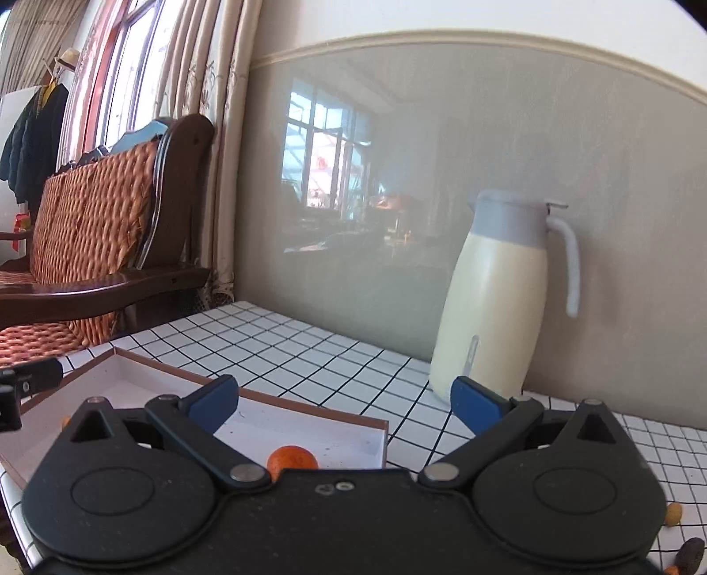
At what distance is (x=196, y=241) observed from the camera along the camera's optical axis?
684 millimetres

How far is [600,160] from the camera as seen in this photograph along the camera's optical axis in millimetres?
344

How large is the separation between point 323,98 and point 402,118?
0.557ft

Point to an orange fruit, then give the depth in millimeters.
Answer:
(292,458), 238 millimeters

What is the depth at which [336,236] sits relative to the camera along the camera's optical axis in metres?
0.59

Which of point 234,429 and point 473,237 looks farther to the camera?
point 473,237

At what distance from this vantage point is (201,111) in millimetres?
621

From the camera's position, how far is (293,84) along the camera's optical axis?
22.38 inches

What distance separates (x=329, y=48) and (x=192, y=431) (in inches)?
27.07

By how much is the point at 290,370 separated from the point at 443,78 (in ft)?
1.69

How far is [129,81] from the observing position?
1305 mm

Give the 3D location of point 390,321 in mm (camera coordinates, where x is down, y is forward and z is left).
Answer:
(35, 566, -77)

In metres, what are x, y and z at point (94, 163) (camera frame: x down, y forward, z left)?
(-0.458, 0.792, 0.837)

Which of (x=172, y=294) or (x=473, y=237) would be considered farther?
(x=172, y=294)

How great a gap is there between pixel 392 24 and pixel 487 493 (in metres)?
0.69

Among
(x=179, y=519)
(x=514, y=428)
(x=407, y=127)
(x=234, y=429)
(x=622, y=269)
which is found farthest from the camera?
(x=407, y=127)

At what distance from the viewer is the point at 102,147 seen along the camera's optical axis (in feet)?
2.87

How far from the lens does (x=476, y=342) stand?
13.98 inches

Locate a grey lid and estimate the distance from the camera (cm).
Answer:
[510,220], 32.6 cm
